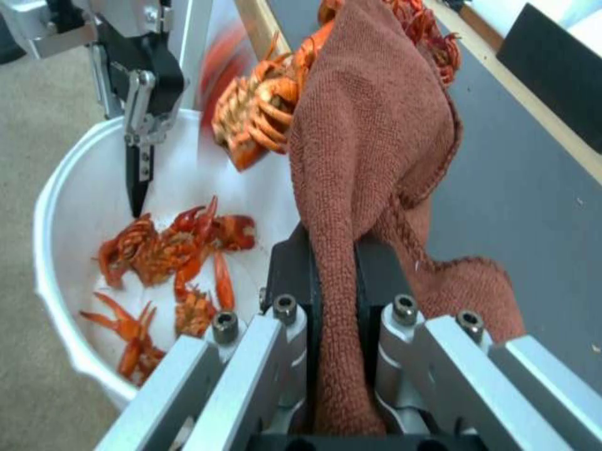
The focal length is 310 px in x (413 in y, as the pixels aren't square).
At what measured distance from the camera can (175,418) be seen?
0.065m

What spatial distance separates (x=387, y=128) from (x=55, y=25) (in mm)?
220

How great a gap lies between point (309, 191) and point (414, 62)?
0.253 feet

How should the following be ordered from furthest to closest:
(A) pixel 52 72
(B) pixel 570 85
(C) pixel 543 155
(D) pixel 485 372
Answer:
(A) pixel 52 72, (B) pixel 570 85, (C) pixel 543 155, (D) pixel 485 372

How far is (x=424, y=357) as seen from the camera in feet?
0.238

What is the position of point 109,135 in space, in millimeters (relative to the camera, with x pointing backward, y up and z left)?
(-260, 59, 163)

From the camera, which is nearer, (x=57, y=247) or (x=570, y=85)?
(x=57, y=247)

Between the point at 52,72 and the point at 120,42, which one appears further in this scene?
the point at 52,72

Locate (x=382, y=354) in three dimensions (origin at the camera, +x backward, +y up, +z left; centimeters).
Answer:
(-8.4, -2.6, -2.2)

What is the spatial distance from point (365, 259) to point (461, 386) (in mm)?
48

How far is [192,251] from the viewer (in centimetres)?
32.1

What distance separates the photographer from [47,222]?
213mm

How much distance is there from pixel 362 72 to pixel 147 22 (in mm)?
182

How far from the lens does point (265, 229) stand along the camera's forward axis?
0.355 m

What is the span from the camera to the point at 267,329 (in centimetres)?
7.5

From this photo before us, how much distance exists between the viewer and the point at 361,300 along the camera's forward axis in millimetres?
95

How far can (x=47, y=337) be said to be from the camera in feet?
2.421

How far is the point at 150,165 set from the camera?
299 millimetres

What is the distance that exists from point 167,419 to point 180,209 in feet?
0.990

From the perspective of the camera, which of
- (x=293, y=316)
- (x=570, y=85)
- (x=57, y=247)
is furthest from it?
(x=570, y=85)

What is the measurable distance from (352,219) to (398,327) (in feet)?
0.145

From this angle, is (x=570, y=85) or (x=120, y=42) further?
(x=570, y=85)

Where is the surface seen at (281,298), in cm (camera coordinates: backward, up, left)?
(-8.7, -1.5, 0.6)
